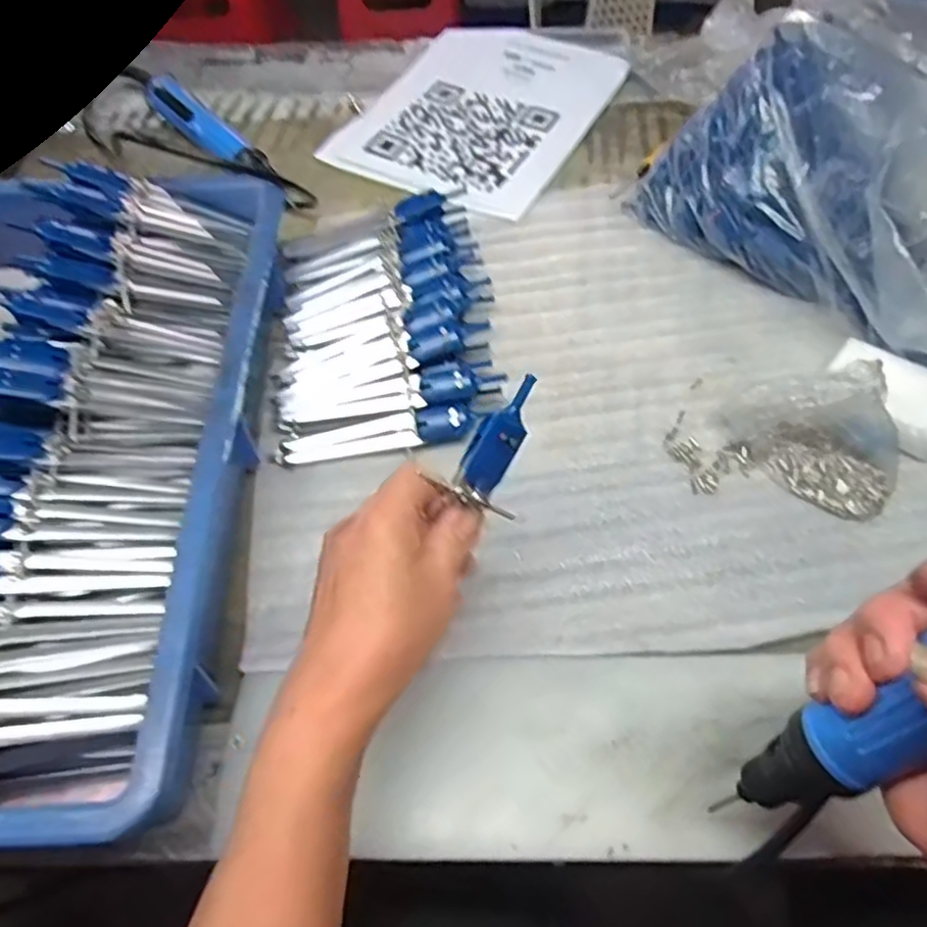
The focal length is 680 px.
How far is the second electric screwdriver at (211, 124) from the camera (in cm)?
63.5
